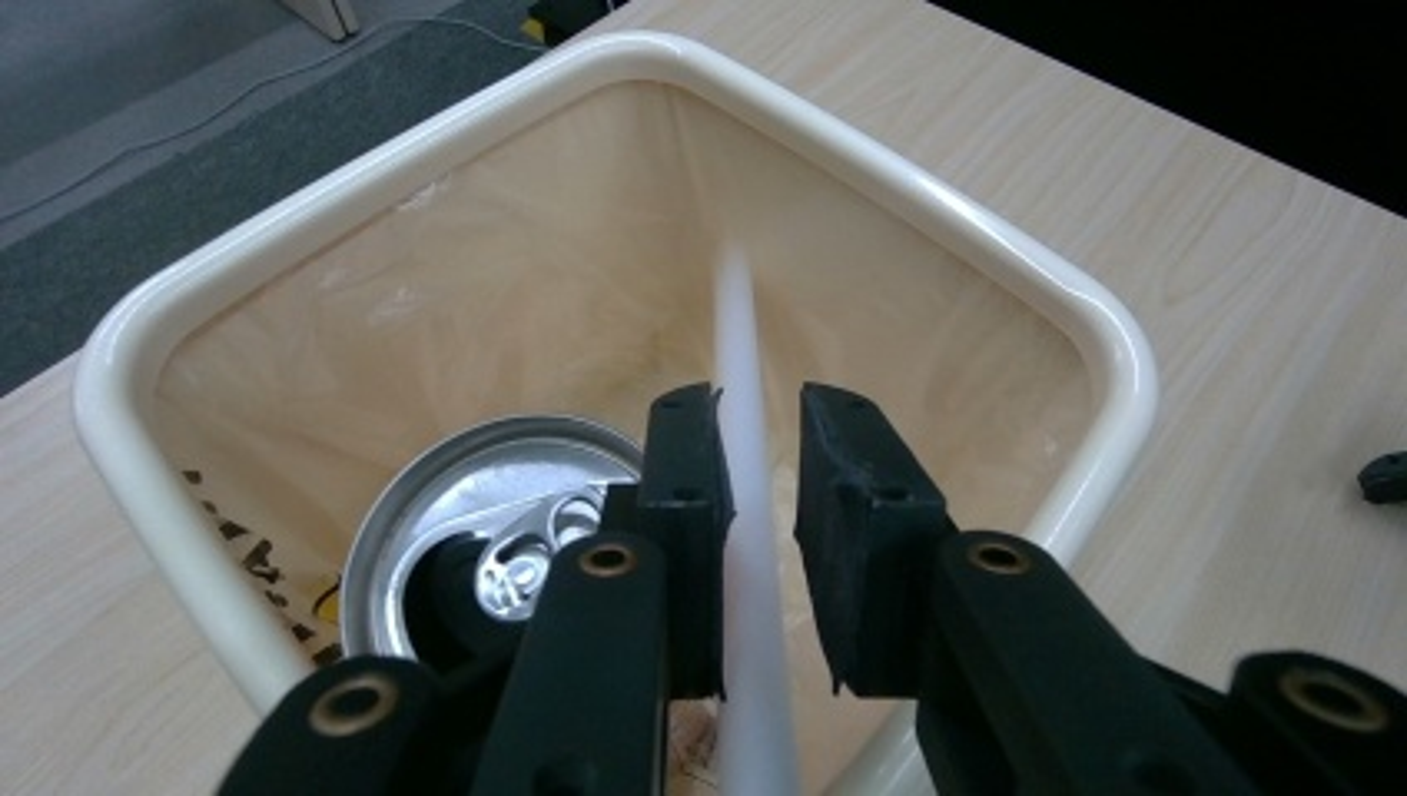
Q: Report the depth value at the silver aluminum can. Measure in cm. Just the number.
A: 11.2
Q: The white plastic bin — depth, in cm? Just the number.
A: 20.4
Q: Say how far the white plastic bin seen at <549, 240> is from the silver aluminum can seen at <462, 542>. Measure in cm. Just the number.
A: 11.5
